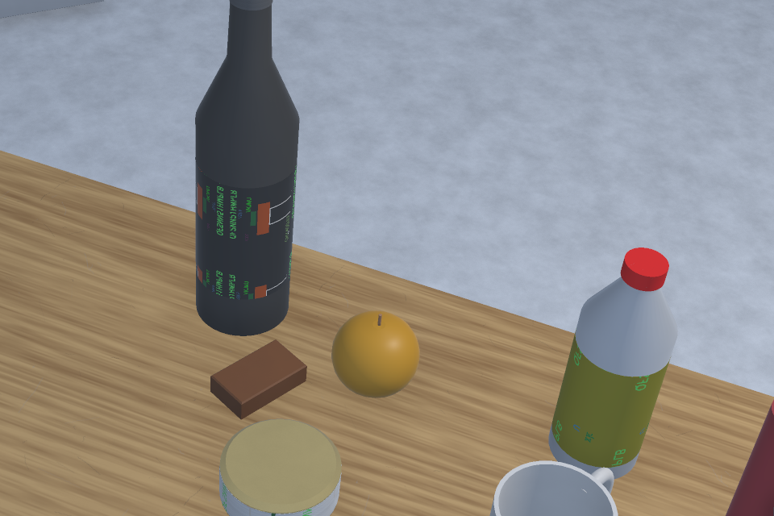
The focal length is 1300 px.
closest between the block at (258, 379) and the point at (355, 132):
The block at (258, 379).
closest between the point at (358, 276) and the bottle at (615, 368):
The bottle at (615, 368).
closest between the point at (125, 261) and the point at (300, 227):
The point at (125, 261).
closest between the can at (280, 471) and the point at (327, 351):
The can at (280, 471).
